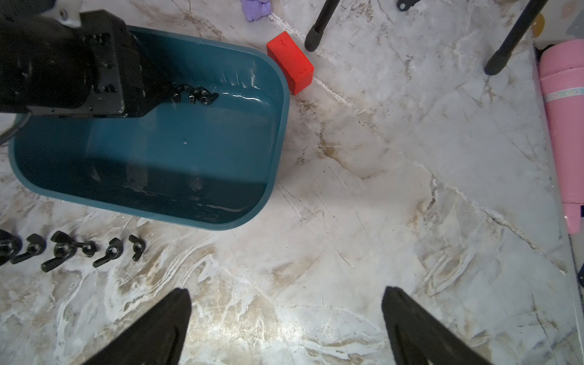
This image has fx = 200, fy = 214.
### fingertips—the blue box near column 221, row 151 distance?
about 0.190 m

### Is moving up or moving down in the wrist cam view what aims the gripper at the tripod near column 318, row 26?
up

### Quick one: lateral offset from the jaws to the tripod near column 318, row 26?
0.034 m to the right

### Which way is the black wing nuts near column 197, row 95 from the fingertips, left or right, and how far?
0.114 m to the left

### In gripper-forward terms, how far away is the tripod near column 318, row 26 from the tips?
about 0.226 m

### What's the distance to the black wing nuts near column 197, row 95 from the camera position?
about 0.252 m

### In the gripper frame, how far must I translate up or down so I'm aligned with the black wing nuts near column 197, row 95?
0.063 m up

